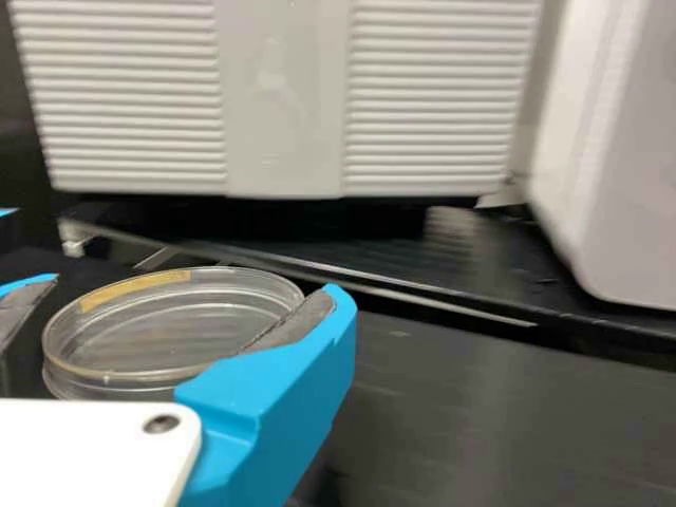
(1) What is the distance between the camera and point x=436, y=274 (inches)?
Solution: ~13 in.
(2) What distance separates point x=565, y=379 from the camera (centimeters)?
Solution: ~23 cm.
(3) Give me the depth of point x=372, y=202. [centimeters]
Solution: ~35 cm.
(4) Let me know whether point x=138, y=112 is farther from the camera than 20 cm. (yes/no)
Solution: Yes.
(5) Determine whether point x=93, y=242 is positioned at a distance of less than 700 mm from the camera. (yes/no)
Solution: Yes.
